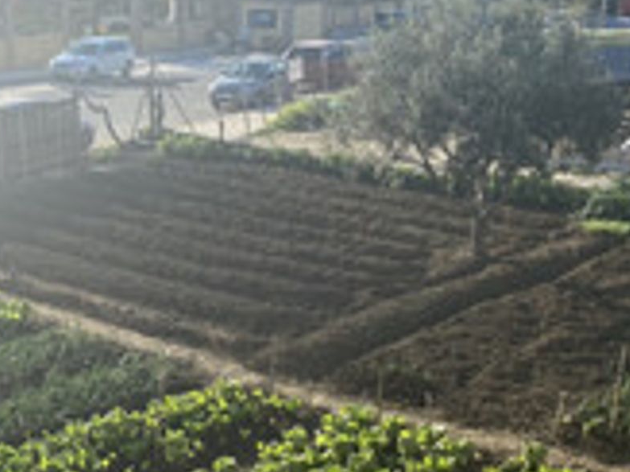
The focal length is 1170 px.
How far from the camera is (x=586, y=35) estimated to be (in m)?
21.2

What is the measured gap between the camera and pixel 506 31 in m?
20.1

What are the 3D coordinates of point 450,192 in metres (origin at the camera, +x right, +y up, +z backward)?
(2.68, 0.84, -24.18)

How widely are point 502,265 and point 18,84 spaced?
31.6m

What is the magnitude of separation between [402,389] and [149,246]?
7.24 m

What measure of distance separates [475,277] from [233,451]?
24.2 ft

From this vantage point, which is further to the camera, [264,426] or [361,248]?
[361,248]

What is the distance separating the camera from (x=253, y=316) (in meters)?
17.5

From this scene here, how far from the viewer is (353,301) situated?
18289 millimetres

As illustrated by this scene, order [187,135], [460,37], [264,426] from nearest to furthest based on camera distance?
[264,426], [460,37], [187,135]

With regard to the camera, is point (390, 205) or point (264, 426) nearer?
point (264, 426)

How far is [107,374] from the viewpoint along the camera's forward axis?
14.8 m

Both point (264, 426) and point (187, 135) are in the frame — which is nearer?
point (264, 426)

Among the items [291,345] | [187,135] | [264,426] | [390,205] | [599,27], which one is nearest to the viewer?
[264,426]

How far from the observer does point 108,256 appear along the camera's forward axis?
20.3 m

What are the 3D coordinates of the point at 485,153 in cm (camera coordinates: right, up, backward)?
(273, 130, -1973)

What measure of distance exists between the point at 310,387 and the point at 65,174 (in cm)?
1247

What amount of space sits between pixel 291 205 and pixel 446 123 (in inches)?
182

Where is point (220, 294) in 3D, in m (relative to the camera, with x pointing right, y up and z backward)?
(-1.50, -0.93, -18.49)

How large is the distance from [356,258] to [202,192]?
5161mm

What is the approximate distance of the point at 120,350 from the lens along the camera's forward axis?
52.7 ft

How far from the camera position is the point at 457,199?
78.6 ft

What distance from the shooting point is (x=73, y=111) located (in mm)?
26181
